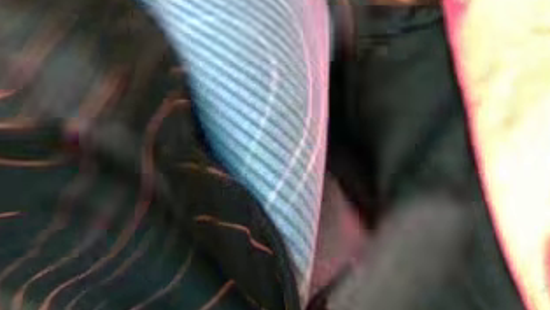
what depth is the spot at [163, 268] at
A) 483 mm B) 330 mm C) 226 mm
C) 226 mm
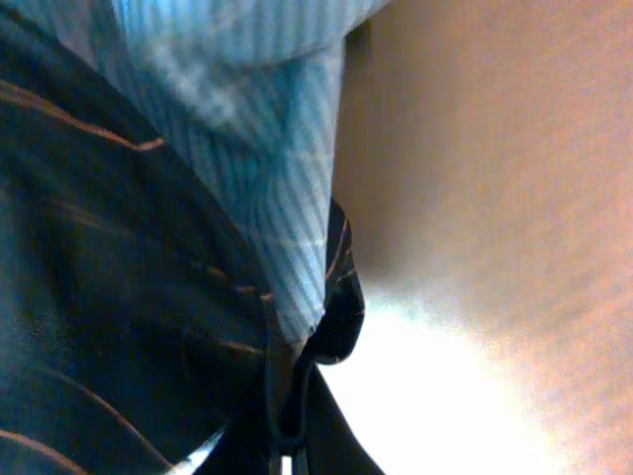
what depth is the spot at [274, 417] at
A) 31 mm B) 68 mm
B) 68 mm
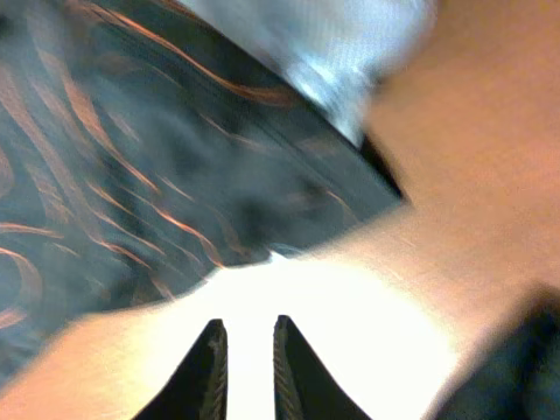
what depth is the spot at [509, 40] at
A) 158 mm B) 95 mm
A) 158 mm
